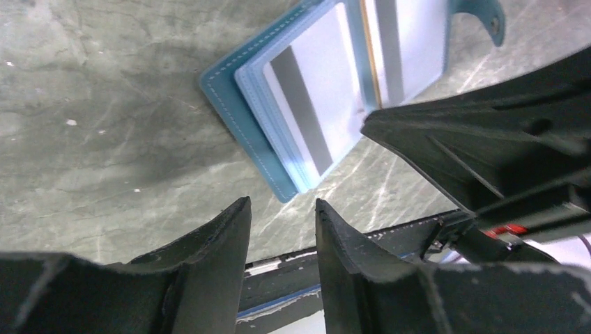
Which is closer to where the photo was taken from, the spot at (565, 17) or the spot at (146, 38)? The spot at (146, 38).
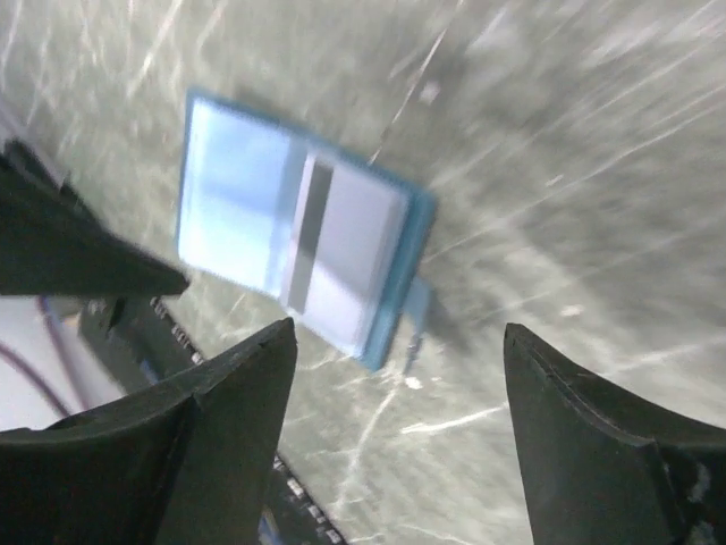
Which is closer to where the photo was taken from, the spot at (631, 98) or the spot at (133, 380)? The spot at (631, 98).
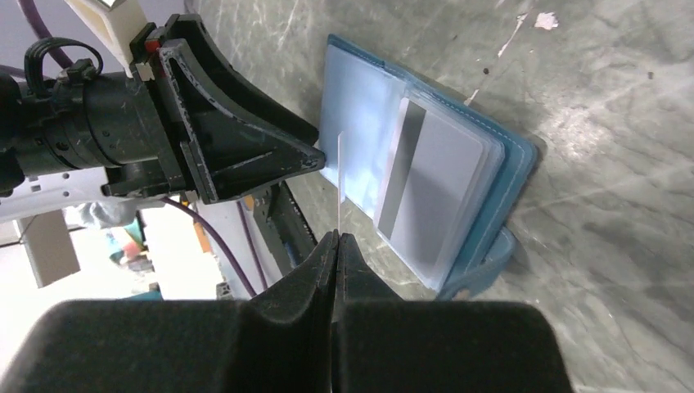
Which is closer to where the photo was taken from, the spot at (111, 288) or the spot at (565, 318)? The spot at (565, 318).
